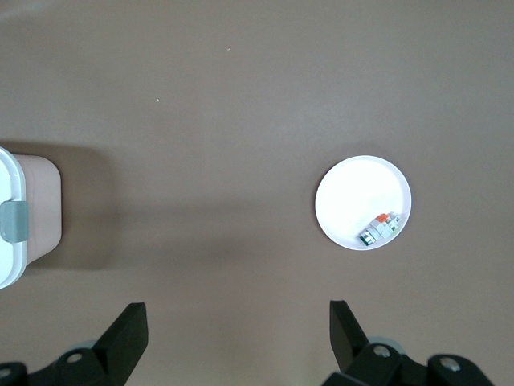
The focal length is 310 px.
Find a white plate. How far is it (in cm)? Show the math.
Pixel: (365, 186)
Endpoints: (329, 237), (397, 169)
Size in pixels = sqrt((397 - 329)**2 + (237 - 169)**2) = 96 px
Real size ~ 18.6 cm
Distance = focal length * real size / size in pixels = 310 * 18.6 / 96 = 60.1 cm
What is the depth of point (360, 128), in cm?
59.8
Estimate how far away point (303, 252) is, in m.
0.631
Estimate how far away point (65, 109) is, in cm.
60.7
